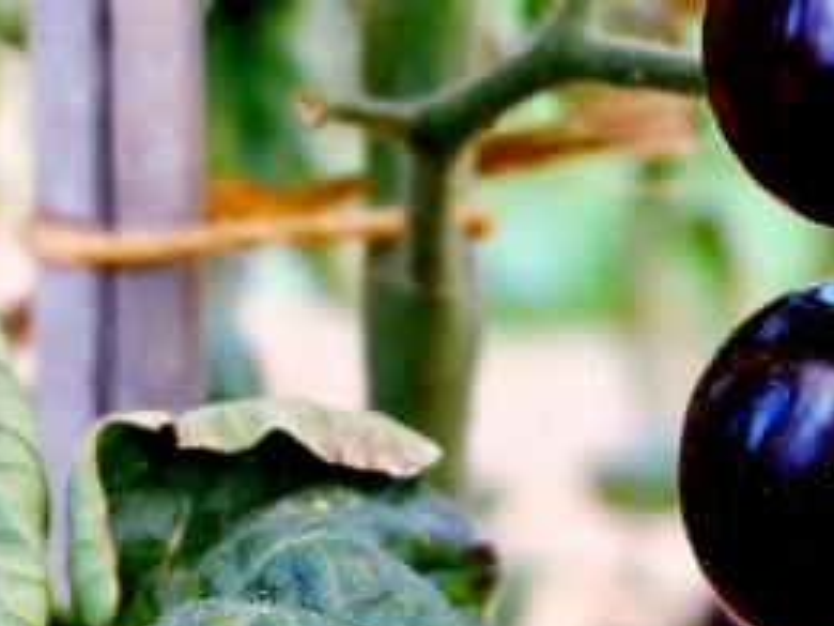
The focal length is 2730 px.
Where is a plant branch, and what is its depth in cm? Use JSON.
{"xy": [518, 81], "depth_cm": 36.9}
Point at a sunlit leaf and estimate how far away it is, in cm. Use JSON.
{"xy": [222, 483], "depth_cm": 35.7}
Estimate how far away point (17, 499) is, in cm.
33.8
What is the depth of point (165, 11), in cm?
39.5
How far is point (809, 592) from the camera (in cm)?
30.1
